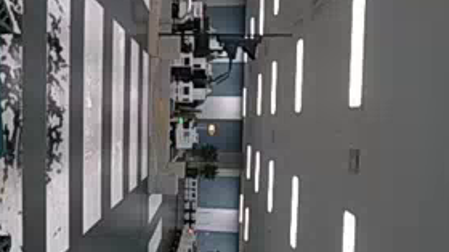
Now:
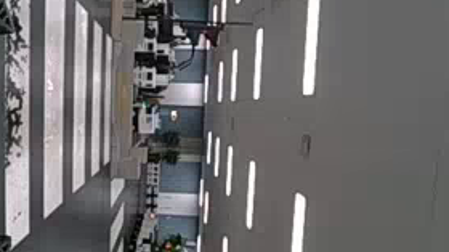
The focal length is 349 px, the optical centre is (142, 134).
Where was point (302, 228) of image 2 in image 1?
[352, 249]
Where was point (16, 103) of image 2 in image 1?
[57, 121]
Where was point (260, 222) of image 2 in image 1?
[304, 241]
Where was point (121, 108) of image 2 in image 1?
[158, 123]
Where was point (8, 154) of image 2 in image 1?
[49, 171]
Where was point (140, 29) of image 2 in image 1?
[176, 45]
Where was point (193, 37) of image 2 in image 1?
[230, 50]
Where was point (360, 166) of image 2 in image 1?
[416, 183]
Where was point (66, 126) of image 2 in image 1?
[104, 141]
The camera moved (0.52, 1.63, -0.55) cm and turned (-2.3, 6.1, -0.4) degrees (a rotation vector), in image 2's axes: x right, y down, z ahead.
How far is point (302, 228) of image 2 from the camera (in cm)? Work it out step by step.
Match in image 1: (352, 249)
Lens distortion: small
With the camera's turn undone = (352, 249) rotated by (2.3, -6.1, 0.4) degrees = (301, 229)
Shift in x = 301 - 302 = -1 px, too small to triangulate
Depth ≈ 394.9 cm
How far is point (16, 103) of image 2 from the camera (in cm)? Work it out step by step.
Match in image 1: (57, 121)
Lens distortion: small
With the camera's turn undone = (57, 121) rotated by (2.3, -6.1, 0.4) degrees = (16, 106)
Shift in y = 106 - 103 = 3 px, too small to triangulate
Depth ≈ 253.7 cm
